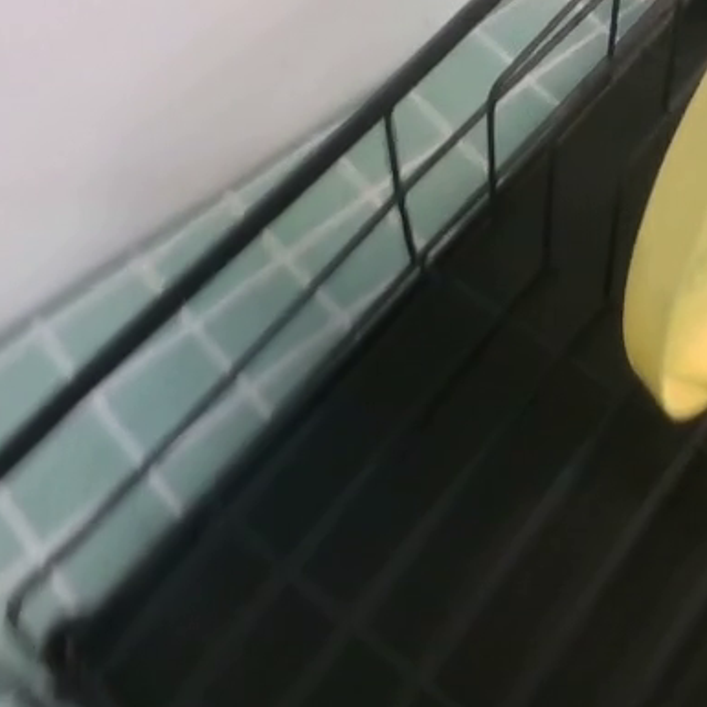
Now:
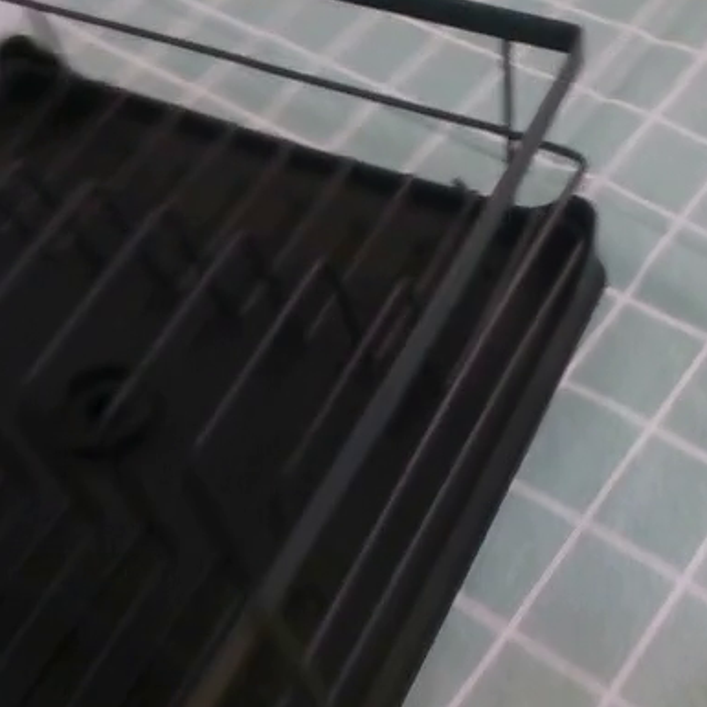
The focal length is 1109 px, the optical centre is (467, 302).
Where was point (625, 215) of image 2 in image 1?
out of view
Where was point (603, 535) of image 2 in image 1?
out of view
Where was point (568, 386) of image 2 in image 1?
out of view
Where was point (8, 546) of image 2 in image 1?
out of view
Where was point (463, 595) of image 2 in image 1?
out of view
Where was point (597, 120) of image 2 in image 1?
out of view
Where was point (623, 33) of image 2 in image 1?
out of view
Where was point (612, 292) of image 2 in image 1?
out of view
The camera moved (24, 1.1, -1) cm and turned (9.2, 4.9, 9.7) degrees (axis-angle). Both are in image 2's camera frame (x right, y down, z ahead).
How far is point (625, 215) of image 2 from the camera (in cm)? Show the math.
Same point in image 1: out of view, so can't triangulate
Depth ≈ 46.2 cm
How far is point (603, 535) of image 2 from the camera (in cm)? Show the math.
Same point in image 1: out of view, so can't triangulate
Depth ≈ 38.0 cm
